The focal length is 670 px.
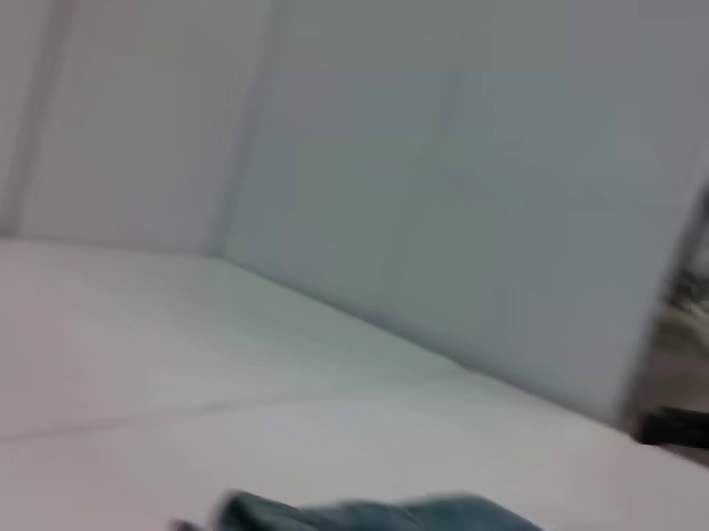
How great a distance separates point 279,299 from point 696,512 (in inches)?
24.69

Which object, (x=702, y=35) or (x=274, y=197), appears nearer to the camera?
(x=702, y=35)

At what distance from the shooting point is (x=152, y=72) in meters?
1.102

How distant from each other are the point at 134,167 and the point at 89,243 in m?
0.146

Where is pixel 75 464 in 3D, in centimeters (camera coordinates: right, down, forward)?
(-16.7, 12.0, 41.9)

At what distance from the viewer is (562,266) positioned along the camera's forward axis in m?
0.918

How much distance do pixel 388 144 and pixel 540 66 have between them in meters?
0.254

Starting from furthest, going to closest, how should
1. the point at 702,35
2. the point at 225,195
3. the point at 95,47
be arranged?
the point at 225,195
the point at 95,47
the point at 702,35

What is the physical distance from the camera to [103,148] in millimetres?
1083

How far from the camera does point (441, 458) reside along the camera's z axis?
1.900 ft

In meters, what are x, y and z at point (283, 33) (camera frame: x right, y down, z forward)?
(-0.112, -0.412, 1.186)

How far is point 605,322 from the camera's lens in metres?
0.888

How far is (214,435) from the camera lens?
20.06 inches

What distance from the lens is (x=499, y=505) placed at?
51.6 centimetres

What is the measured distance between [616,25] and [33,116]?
817 mm

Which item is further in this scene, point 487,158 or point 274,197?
point 274,197

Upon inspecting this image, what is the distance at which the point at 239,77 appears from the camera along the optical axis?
122.6 centimetres

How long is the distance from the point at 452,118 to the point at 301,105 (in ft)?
0.944

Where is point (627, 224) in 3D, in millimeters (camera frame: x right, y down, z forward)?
(360, -58, 874)

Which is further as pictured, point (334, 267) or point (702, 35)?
point (334, 267)

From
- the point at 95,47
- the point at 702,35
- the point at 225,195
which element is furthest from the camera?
the point at 225,195

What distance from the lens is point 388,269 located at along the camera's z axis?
1070 millimetres

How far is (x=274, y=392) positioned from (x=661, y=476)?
0.395m
